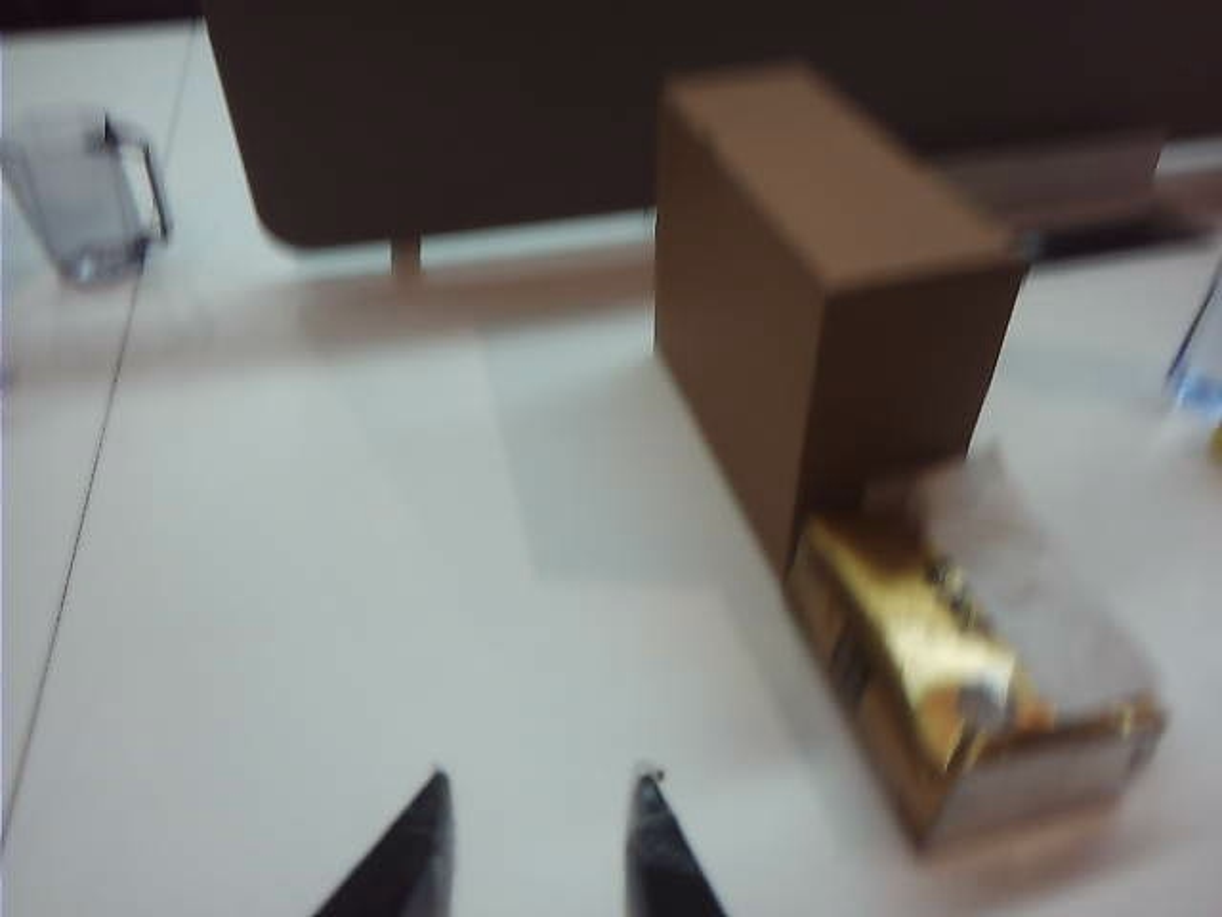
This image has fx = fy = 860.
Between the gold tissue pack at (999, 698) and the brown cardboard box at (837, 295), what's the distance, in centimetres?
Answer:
16.8 cm.
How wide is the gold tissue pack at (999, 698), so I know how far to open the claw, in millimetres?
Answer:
118 mm.
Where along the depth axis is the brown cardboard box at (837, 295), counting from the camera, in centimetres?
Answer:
34.5 cm.
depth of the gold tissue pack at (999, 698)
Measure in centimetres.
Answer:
33.3 cm.
